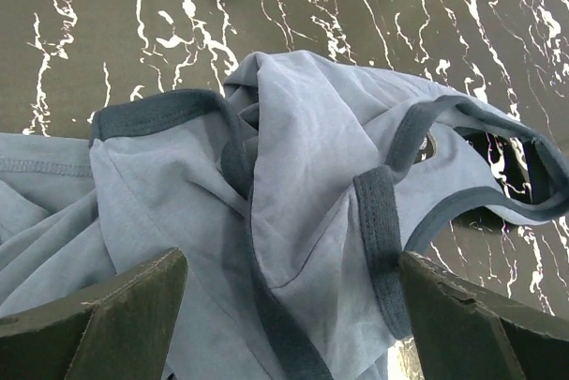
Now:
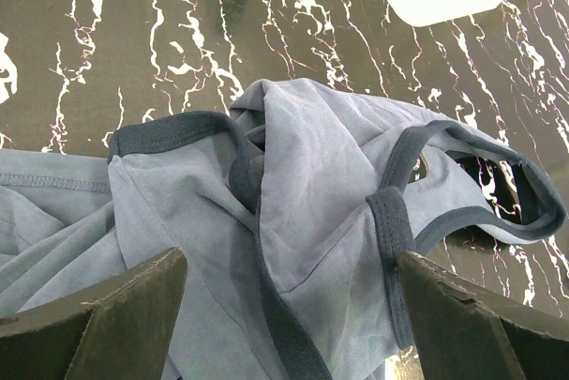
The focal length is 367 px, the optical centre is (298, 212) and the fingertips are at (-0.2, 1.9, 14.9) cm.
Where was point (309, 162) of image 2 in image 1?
[306, 144]
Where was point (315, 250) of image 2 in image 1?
[309, 239]
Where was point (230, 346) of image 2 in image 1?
[224, 341]
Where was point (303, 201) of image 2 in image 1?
[299, 187]
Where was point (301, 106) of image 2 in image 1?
[298, 82]
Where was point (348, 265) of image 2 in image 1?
[338, 253]
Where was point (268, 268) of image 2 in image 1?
[259, 262]
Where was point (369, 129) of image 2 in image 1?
[373, 105]
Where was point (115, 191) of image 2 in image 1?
[98, 179]
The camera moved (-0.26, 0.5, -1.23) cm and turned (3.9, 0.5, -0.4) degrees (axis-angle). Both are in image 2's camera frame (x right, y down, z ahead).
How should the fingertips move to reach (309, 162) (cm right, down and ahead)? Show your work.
Same point in image 1: (306, 144)
Lens distortion: small
With the camera's turn undone = (306, 144) rotated by (-3.9, -0.5, 0.4) degrees = (303, 170)
Disparity in y = 170 - 162 = 8 px, too small to triangulate
Depth ≈ 17.1 cm
Right of the camera = (x - centre x) * depth / focal length = (309 - 298) * 17.1 / 367 = 0.5 cm
Down from the camera = (y - centre y) * depth / focal length = (162 - 212) * 17.1 / 367 = -2.3 cm
From the fingertips = (right, down, depth) - fingertips = (0.5, -2.3, 17.1) - (-0.2, 1.9, 14.9) = (0.7, -4.2, 2.2) cm
Between the fingers? no
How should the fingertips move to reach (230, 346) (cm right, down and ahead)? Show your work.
Same point in image 1: (224, 341)
Lens distortion: small
With the camera's turn undone = (224, 341) rotated by (-3.9, -0.5, 0.4) degrees = (218, 370)
Disparity in y = 370 - 346 = 24 px
Pixels from centre = 370 - 212 = 158 px
Depth = (focal length * move down - pixels from centre * move ahead) / disparity = (367 * 0.5 - 158 * (-1.23)) / 24 = (183.5 - (-194.34)) / 24 = 377.84 / 24 = 15.7 cm
Right of the camera = (x - centre x) * depth / focal length = (230 - 298) * 15.7 / 367 = -2.9 cm
Down from the camera = (y - centre y) * depth / focal length = (346 - 212) * 15.7 / 367 = 5.7 cm
From the fingertips = (right, down, depth) - fingertips = (-2.9, 5.7, 15.7) - (-0.2, 1.9, 14.9) = (-2.7, 3.8, 0.8) cm
Between the fingers? no
